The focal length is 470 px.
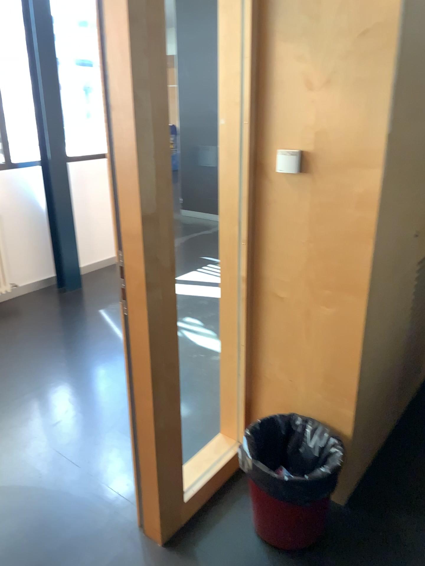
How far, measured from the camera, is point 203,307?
2049 millimetres

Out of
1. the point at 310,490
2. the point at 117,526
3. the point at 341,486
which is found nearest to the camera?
the point at 310,490

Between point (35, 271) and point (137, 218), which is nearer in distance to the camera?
point (137, 218)

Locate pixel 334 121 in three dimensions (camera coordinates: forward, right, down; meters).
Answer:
(1.53, 0.40, -0.50)

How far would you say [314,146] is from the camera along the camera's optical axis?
1594 mm

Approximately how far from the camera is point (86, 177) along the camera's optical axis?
4535 millimetres

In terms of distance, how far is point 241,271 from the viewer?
6.18ft

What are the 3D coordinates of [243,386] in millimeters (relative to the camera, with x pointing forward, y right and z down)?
(2084, 141, 487)

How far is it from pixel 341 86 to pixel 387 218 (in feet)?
1.68

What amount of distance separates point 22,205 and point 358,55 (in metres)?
3.27

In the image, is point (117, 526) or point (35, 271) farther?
point (35, 271)

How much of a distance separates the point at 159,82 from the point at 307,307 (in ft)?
3.17

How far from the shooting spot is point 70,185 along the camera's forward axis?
4324mm

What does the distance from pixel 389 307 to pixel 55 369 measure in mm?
2041

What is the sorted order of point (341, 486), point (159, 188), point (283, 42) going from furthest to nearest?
point (341, 486), point (283, 42), point (159, 188)

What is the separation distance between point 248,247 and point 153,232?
0.52m

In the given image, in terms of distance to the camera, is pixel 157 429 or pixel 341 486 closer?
pixel 157 429

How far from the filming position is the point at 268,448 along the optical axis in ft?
6.40

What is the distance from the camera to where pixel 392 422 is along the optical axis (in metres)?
2.38

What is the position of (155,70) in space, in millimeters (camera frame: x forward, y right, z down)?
(1272, -153, -556)

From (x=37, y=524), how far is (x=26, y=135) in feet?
9.85

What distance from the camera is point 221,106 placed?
1736mm

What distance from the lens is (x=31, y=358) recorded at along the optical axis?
10.1ft
